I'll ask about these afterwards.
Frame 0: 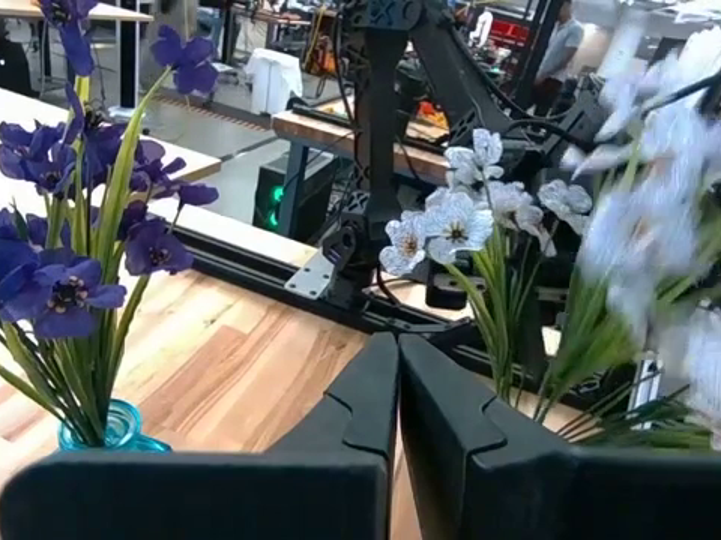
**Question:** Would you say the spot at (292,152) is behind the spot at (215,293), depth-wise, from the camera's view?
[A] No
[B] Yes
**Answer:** [B] Yes

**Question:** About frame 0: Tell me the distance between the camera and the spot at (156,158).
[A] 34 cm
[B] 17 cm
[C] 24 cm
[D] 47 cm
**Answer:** [C] 24 cm

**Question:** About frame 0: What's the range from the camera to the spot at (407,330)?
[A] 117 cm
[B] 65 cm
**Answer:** [B] 65 cm

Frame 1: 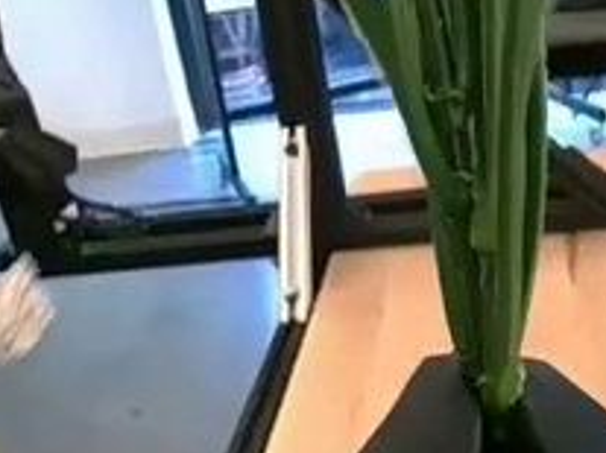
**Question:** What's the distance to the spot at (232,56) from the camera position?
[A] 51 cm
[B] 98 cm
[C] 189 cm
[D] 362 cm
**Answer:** [D] 362 cm

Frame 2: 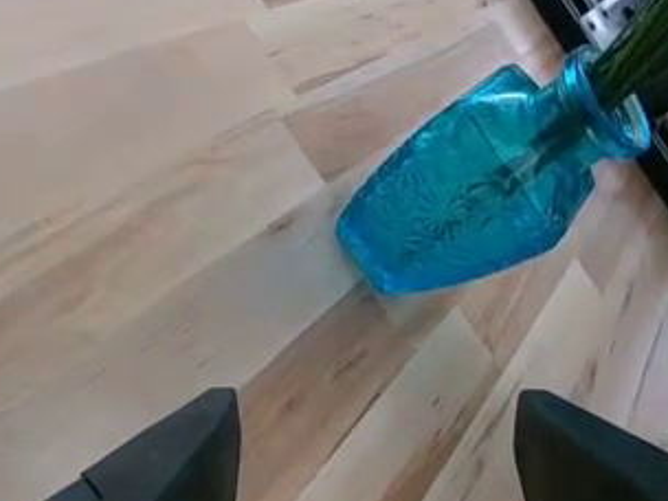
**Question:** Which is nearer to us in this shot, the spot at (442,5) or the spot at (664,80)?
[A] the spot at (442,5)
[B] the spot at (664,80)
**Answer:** [A] the spot at (442,5)

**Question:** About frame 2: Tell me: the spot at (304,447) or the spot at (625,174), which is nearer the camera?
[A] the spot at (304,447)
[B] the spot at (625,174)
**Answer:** [A] the spot at (304,447)

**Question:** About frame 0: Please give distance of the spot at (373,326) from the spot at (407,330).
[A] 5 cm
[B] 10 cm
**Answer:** [A] 5 cm

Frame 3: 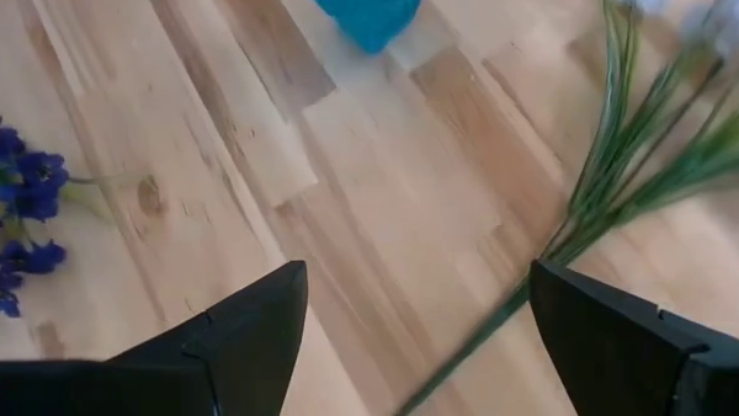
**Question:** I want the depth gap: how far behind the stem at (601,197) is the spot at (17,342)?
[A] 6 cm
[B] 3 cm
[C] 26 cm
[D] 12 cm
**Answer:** [A] 6 cm

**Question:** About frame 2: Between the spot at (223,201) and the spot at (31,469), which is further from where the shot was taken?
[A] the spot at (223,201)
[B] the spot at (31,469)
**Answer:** [A] the spot at (223,201)

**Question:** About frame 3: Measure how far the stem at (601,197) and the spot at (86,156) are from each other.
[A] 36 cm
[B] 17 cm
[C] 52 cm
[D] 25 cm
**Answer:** [A] 36 cm

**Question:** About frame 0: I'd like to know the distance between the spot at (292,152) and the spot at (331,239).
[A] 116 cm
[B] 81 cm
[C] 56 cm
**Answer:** [A] 116 cm

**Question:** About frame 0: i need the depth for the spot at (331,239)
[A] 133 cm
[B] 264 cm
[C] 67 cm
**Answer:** [C] 67 cm

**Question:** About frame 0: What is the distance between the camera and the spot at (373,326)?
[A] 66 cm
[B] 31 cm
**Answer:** [A] 66 cm

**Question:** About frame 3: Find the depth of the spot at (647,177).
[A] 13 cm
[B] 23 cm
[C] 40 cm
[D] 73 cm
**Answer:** [B] 23 cm

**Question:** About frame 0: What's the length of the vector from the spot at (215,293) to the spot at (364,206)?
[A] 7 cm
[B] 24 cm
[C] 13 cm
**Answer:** [B] 24 cm

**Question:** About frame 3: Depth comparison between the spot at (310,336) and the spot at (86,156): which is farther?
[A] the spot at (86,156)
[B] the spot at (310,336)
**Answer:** [A] the spot at (86,156)

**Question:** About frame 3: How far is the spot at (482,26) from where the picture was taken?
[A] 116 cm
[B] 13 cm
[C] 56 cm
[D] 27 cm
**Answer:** [D] 27 cm

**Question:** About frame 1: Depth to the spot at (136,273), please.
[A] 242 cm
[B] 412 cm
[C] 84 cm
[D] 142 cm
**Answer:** [C] 84 cm

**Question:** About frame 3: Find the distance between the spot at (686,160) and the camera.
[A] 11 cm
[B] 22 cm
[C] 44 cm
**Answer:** [B] 22 cm

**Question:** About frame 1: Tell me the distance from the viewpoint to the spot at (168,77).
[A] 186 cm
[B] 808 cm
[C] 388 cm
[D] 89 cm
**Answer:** [C] 388 cm

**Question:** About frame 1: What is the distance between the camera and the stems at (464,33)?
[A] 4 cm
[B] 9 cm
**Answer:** [B] 9 cm

